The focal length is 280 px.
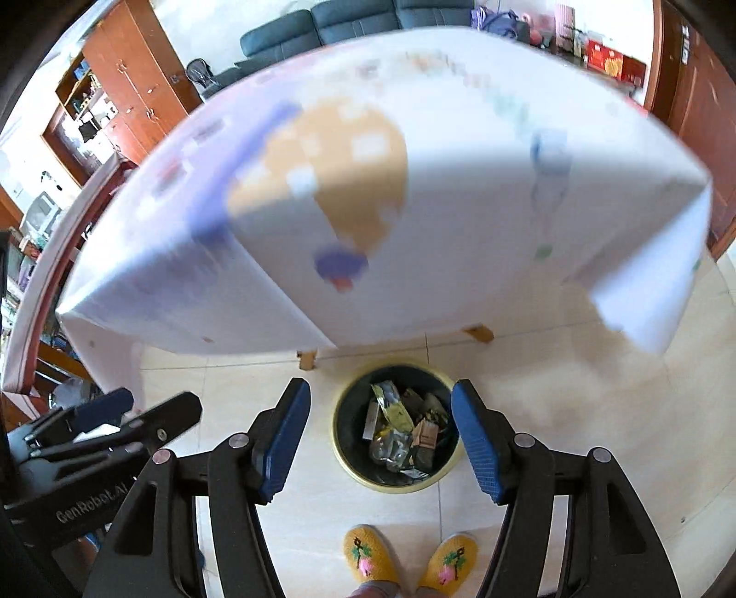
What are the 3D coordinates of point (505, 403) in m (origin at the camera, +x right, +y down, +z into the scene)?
(0.329, 0.233, 0.650)

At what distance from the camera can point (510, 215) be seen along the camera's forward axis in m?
0.124

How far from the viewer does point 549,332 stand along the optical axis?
0.706 m

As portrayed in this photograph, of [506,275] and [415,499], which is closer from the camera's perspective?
[506,275]

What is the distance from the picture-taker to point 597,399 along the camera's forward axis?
584 mm

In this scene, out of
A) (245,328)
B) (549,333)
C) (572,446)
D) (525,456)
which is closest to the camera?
(525,456)

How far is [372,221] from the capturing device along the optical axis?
13.0cm

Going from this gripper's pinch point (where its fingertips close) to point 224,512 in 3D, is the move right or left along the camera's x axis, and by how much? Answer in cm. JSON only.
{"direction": "left", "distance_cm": 3.8}

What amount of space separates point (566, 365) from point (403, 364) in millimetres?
479

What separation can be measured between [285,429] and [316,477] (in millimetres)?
748

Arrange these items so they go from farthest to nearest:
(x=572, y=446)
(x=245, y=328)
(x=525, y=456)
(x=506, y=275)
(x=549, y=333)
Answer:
(x=549, y=333), (x=572, y=446), (x=245, y=328), (x=506, y=275), (x=525, y=456)

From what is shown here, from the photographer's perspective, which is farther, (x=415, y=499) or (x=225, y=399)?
(x=225, y=399)

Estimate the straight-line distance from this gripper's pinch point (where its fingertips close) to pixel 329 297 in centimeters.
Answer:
7.9

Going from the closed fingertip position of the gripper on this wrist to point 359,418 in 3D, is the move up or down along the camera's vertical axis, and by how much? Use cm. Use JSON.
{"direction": "down", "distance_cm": 21.0}

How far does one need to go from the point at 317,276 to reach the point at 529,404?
687mm

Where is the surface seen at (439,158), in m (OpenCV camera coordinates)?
(0.028, -0.072, 0.115)

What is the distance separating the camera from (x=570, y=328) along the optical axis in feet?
2.286

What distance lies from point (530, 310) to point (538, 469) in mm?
800

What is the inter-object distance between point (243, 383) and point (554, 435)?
950mm

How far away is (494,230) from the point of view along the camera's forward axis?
133mm

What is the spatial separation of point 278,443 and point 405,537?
2.435 feet

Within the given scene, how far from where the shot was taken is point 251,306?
0.618 feet

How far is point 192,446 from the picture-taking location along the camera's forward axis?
767 mm

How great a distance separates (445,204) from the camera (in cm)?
12.2

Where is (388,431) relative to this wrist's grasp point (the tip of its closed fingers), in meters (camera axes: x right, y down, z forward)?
(0.023, 0.235, 0.478)

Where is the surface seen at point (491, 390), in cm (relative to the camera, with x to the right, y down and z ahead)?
(29.3, 20.1, 67.3)

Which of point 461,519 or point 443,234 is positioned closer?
point 443,234
